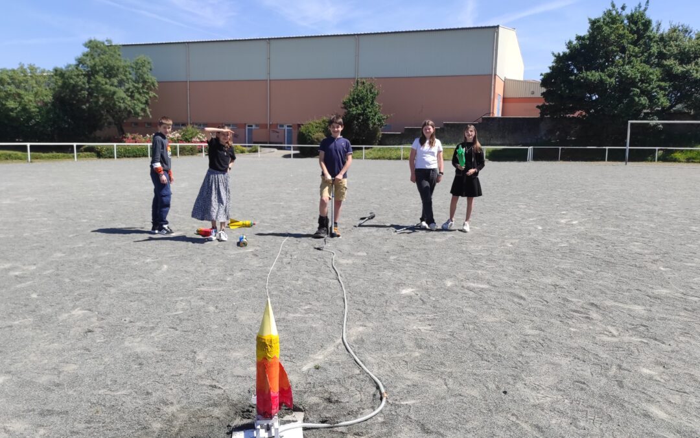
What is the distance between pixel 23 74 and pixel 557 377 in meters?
68.7

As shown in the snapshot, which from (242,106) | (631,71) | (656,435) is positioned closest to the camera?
(656,435)

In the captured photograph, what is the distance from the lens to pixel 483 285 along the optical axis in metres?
5.75

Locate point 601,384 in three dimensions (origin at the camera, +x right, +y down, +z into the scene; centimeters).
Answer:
(160, 105, 350)

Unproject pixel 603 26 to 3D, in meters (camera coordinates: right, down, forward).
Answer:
(16.12, -12.19, 34.94)

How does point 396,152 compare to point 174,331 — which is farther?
point 396,152

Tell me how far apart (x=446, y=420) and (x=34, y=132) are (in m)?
57.5

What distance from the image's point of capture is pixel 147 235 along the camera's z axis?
8406mm

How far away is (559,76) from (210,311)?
120 feet

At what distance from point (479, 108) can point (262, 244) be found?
1588 inches

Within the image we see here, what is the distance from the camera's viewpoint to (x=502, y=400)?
3.31m

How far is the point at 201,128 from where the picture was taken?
49031 mm

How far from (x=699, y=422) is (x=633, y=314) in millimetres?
1879

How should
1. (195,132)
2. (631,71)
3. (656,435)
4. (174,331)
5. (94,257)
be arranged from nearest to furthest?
(656,435) < (174,331) < (94,257) < (631,71) < (195,132)

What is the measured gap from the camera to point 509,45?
1876 inches

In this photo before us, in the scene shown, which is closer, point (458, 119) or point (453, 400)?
point (453, 400)

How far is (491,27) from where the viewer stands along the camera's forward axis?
43562 millimetres

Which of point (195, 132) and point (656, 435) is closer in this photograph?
point (656, 435)

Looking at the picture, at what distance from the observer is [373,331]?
4.43m

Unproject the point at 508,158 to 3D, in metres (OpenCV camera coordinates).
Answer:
(10.09, -3.88, 35.00)

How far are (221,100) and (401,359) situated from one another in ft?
168

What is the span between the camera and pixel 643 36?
35688 millimetres

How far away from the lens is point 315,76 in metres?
49.2
